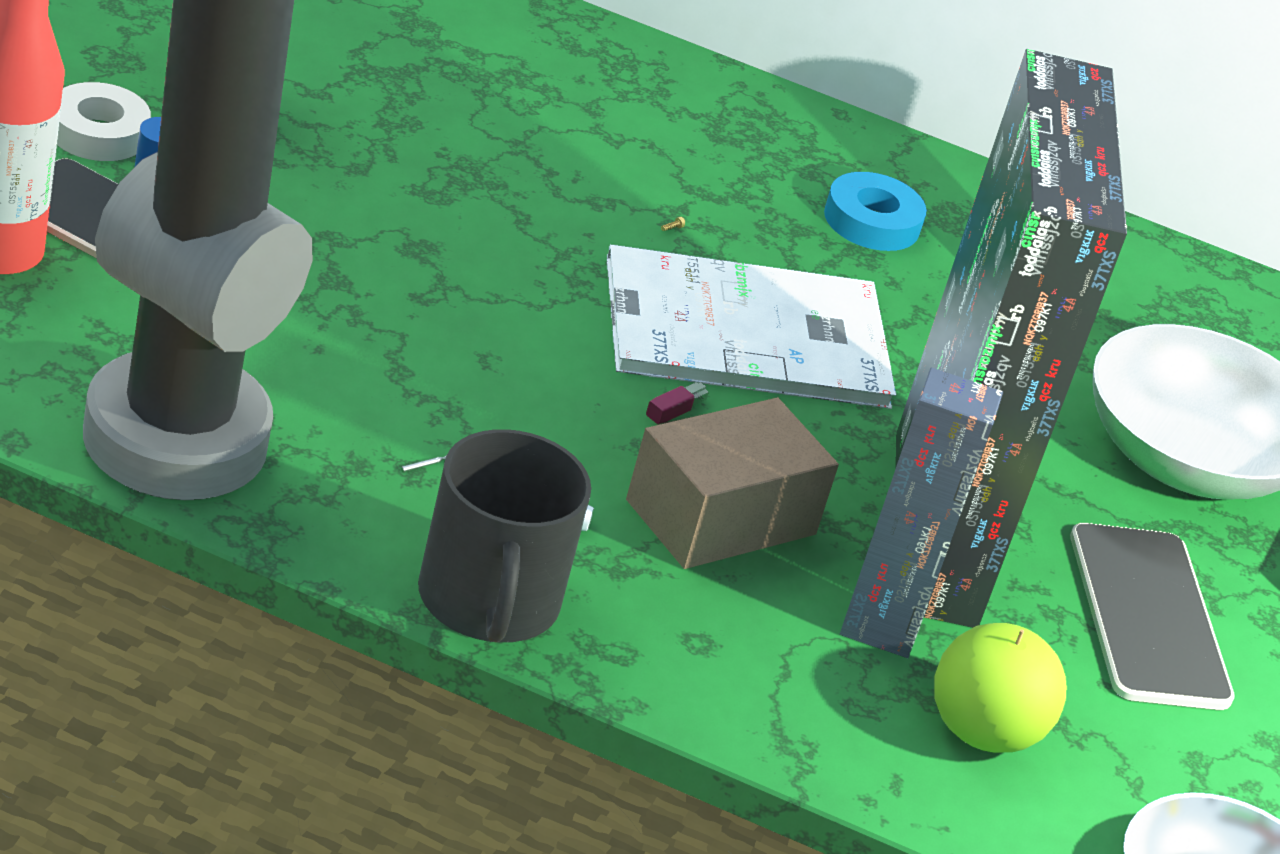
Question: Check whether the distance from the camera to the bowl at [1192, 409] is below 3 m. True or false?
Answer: True.

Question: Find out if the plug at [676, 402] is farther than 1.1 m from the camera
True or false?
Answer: True.

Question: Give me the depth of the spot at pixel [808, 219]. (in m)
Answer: About 2.21 m.

